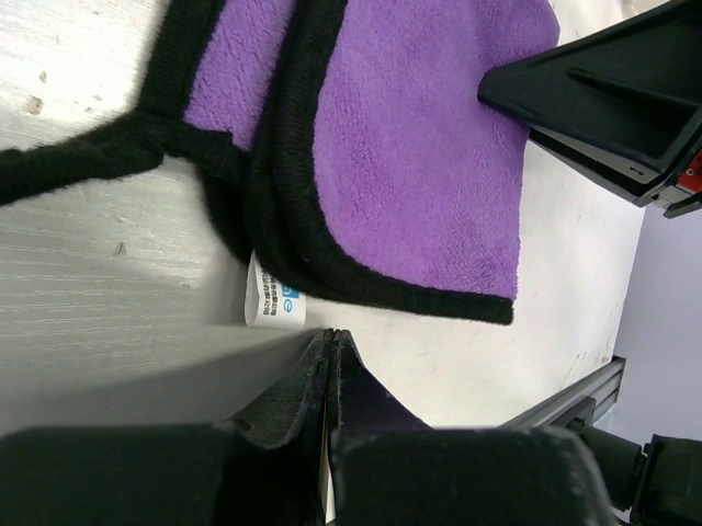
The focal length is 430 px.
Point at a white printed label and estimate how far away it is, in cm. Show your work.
Position in the image: (274, 306)
Edges: (245, 289), (301, 292)
Size in the image = sqrt((301 - 245)^2 + (292 - 289)^2) = 56 px
Actual size: about 1.6 cm
Depth = focal length * actual size / size in the image = 430 * 1.6 / 56 = 12.3 cm
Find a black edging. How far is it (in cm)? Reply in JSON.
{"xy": [296, 87], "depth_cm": 10.3}
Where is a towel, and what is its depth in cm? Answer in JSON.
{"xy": [349, 153], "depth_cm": 12.8}
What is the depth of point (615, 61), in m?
0.159
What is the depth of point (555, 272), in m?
0.331
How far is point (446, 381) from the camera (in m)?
0.226
